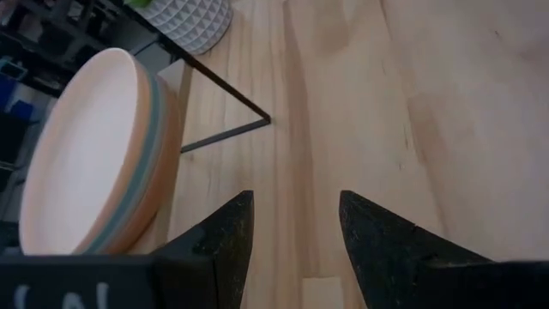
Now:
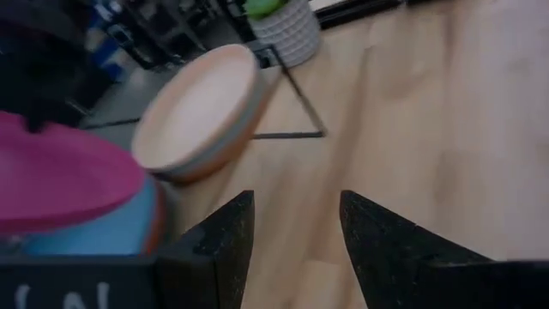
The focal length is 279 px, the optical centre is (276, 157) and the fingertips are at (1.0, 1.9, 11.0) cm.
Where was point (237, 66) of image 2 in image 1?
[123, 73]
